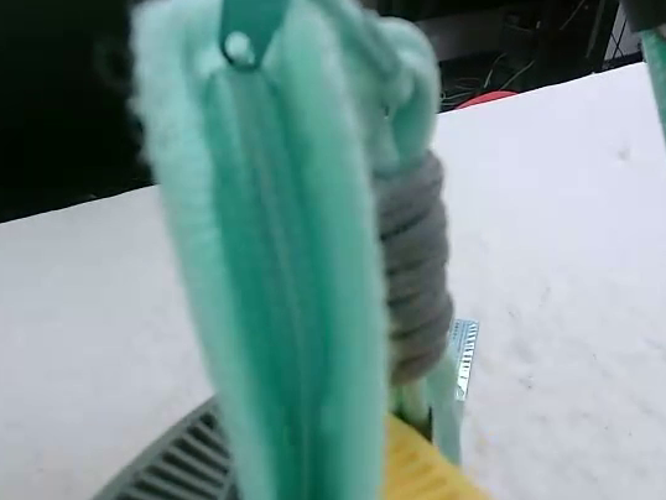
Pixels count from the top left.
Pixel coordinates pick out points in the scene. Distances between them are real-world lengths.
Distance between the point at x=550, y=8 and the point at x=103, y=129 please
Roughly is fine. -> 186 cm.
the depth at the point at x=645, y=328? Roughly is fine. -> 35 cm.
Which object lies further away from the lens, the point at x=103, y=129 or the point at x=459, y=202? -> The point at x=103, y=129.
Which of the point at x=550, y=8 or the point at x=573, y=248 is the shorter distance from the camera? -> The point at x=573, y=248.
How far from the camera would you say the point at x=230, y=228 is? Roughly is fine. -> 12 cm.
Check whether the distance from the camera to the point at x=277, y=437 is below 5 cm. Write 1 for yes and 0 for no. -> 0
